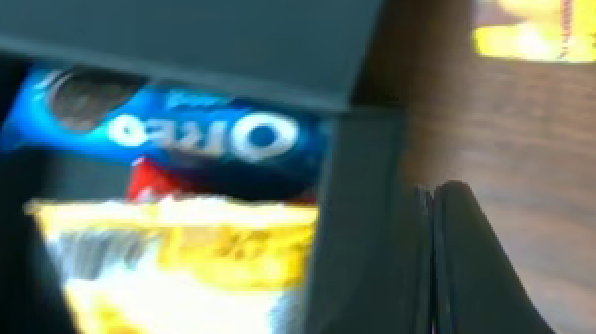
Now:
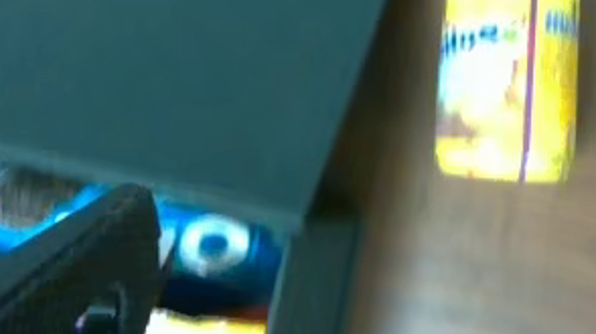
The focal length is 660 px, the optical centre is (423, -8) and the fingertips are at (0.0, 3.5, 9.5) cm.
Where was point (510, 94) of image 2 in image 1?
out of view
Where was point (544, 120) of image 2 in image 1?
[585, 2]
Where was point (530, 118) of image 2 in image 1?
[570, 1]
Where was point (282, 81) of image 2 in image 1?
out of view
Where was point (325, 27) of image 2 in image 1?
out of view
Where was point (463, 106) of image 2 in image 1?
out of view
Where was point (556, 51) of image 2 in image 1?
out of view
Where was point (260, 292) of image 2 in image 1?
[310, 176]
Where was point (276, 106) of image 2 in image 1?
out of view
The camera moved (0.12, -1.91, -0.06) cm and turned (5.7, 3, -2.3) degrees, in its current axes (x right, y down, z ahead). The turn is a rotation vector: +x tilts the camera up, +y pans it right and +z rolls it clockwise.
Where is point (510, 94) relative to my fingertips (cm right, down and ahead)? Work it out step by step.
In image 1: out of view, so can't triangulate
Estimated depth ~ 25.1 cm
Right of the camera = (x - centre x) * depth / focal length = (510 - 423) * 25.1 / 660 = 3.3 cm
Down from the camera = (y - centre y) * depth / focal length = (94 - (-8)) * 25.1 / 660 = 3.9 cm
Offset = (right, down, depth) - fingertips = (3.3, 3.9, 25.1) - (0.0, 3.5, 9.5) = (3.3, 0.4, 15.6) cm
Would closing now pinch that exact spot? no
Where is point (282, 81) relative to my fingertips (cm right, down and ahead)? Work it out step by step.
In image 1: out of view, so can't triangulate
Estimated depth ~ 26.6 cm
Right of the camera = (x - centre x) * depth / focal length = (282 - 423) * 26.6 / 660 = -5.7 cm
Down from the camera = (y - centre y) * depth / focal length = (81 - (-8)) * 26.6 / 660 = 3.6 cm
Offset = (right, down, depth) - fingertips = (-5.7, 3.6, 26.6) - (0.0, 3.5, 9.5) = (-5.7, 0.1, 17.1) cm
Would closing now pinch that exact spot? no
